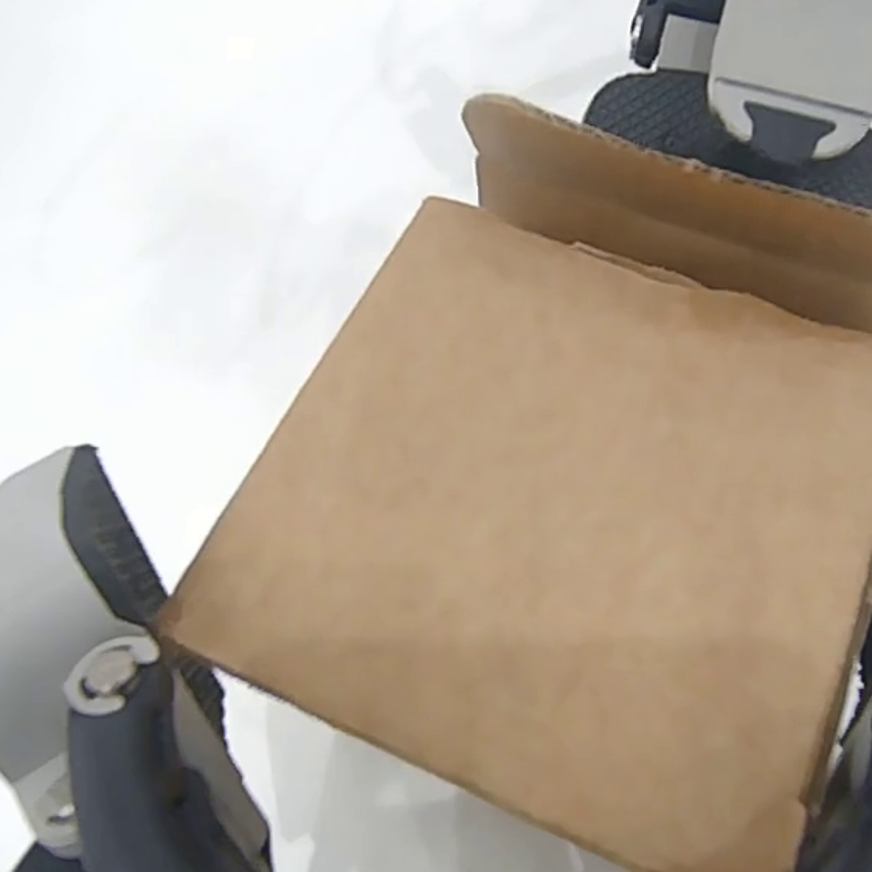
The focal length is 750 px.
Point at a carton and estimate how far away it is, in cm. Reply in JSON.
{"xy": [581, 543], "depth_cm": 9.4}
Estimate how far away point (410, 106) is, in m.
0.254
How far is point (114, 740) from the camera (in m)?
0.076
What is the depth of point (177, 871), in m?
0.067
